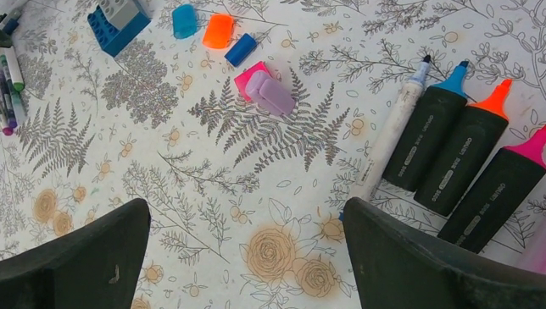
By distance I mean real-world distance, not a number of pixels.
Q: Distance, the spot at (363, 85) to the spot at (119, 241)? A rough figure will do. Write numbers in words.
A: Twenty-four centimetres
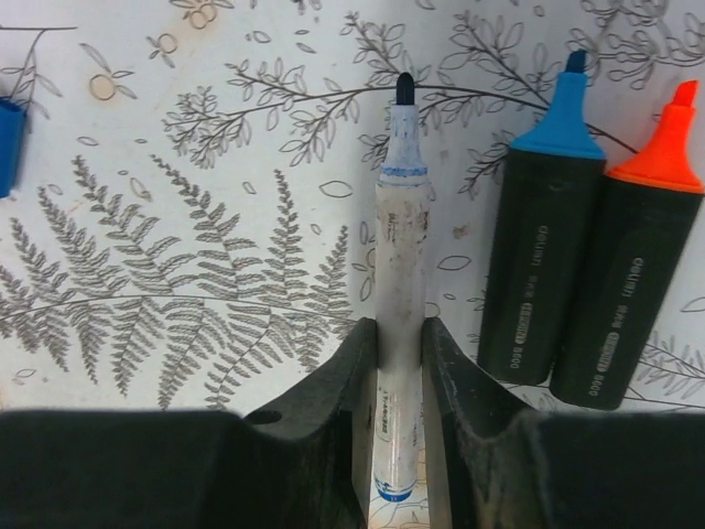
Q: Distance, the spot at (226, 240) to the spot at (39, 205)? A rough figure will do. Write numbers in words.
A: Seven centimetres
